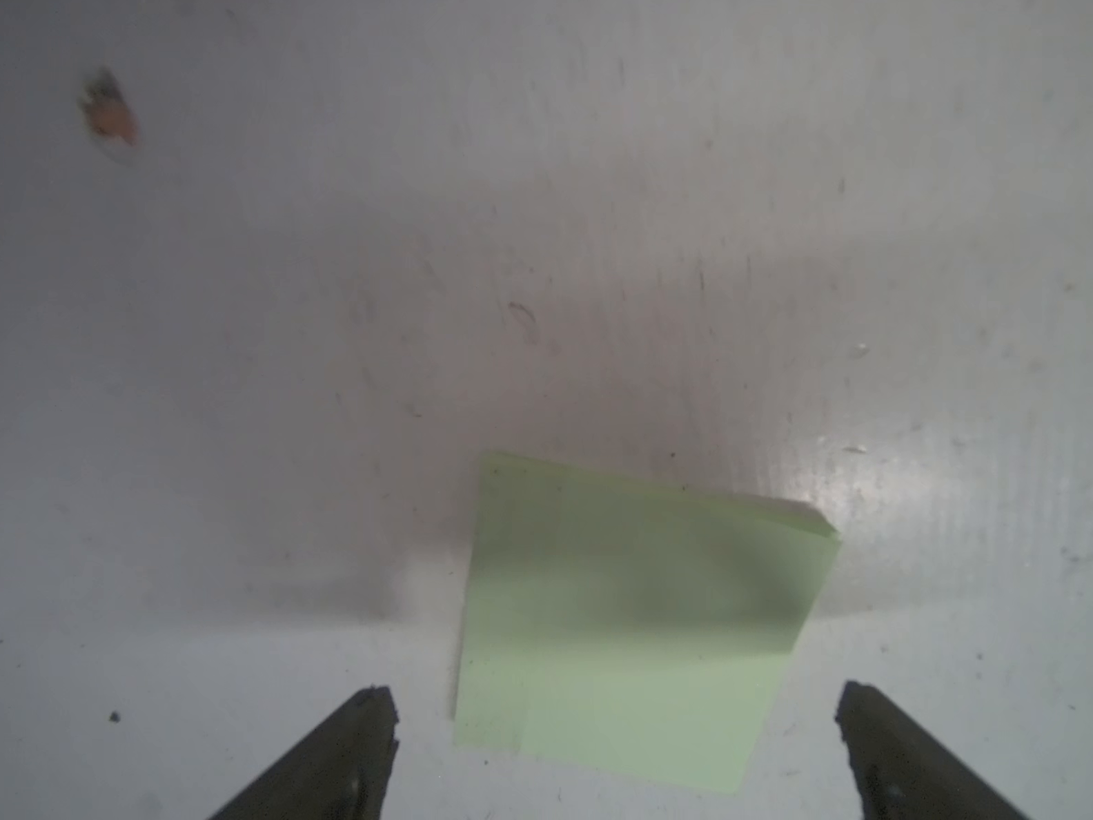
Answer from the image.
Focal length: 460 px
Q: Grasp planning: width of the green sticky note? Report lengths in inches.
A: 3.2 inches
